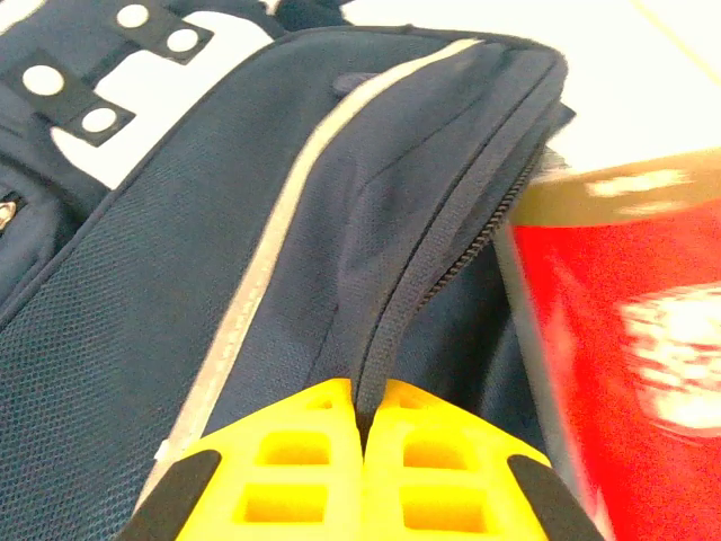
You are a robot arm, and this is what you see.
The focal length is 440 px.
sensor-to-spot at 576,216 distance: 139 mm
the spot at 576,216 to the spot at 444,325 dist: 54 mm
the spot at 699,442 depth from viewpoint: 110 mm
